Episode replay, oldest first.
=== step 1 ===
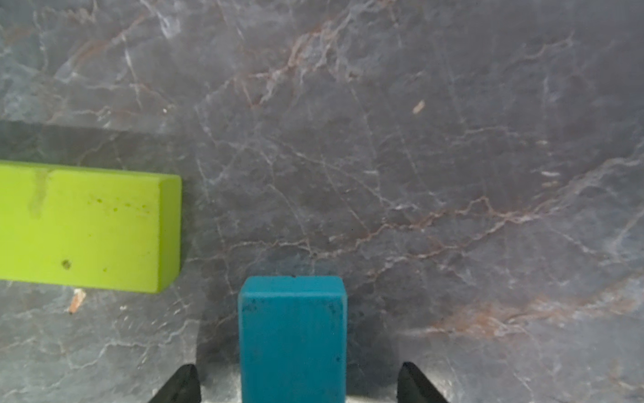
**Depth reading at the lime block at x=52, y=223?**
7.8 cm.

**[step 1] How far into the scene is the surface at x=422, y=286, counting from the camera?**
10.0 cm.

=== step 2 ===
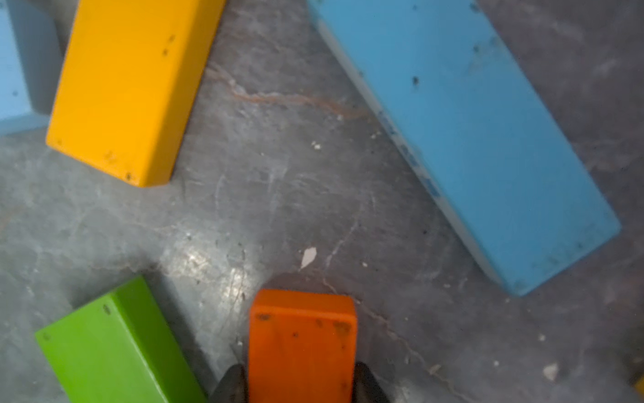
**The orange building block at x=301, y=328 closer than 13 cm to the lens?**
Yes.

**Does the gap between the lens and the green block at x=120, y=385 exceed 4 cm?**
Yes.

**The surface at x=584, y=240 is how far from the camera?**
7.8 cm.

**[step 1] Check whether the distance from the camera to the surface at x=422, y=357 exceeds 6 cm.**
Yes.

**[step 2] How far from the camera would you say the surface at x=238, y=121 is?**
9.1 cm.

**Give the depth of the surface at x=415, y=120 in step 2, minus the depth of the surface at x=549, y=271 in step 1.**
-2.6 cm.

